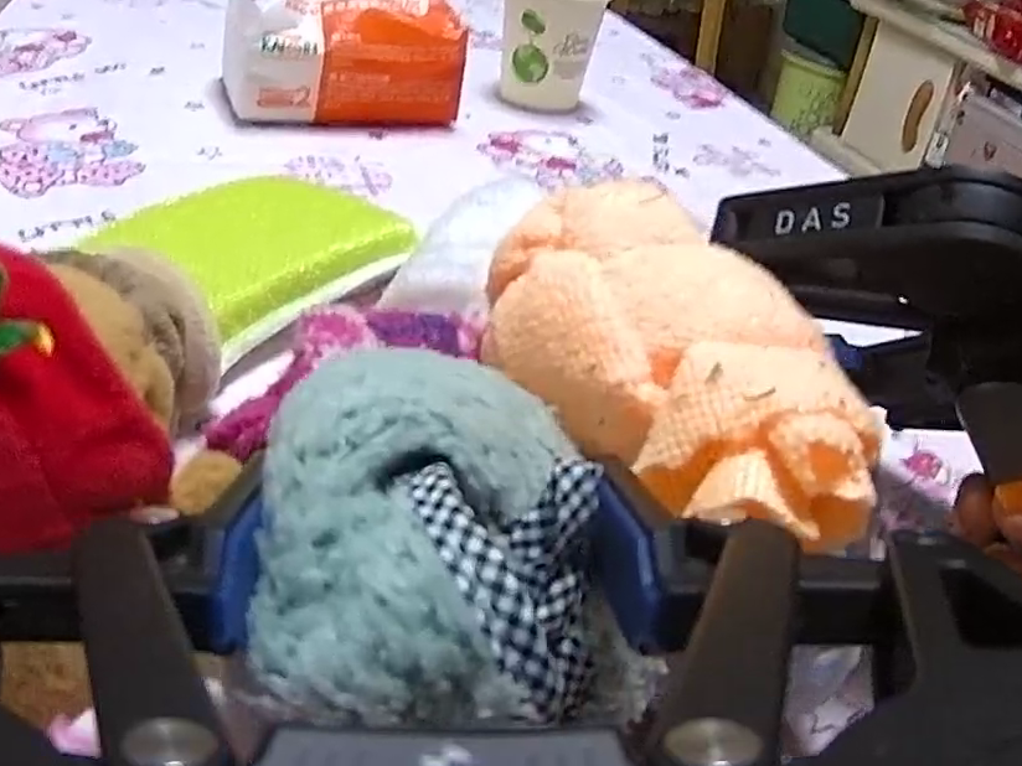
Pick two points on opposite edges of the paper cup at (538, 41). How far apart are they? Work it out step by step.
Physical size ~ 4.8 cm
Endpoints: (503, 39), (593, 45)
Size in the image = sqrt((593 - 503)**2 + (45 - 39)**2) = 90 px
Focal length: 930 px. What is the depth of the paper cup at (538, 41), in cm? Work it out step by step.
Distance from the camera = focal length * physical size / size in the image = 930 * 4.8 / 90 = 49.6 cm
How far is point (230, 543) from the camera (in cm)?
10.6
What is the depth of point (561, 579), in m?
0.110
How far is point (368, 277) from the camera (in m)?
0.281
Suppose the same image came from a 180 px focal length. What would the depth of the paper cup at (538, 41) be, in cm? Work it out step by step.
Distance from the camera = focal length * physical size / size in the image = 180 * 4.8 / 90 = 9.6 cm
